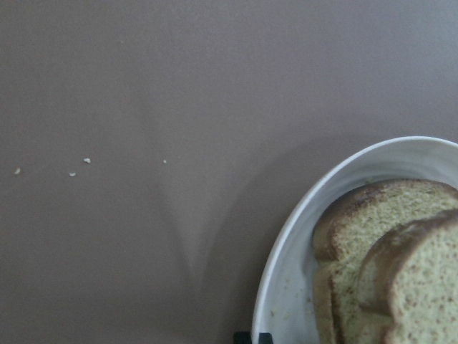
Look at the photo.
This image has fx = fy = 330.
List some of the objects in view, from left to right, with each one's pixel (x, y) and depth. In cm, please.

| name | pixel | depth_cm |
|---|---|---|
| bread slice | [344, 233] | 16.1 |
| bread slice | [407, 289] | 13.3 |

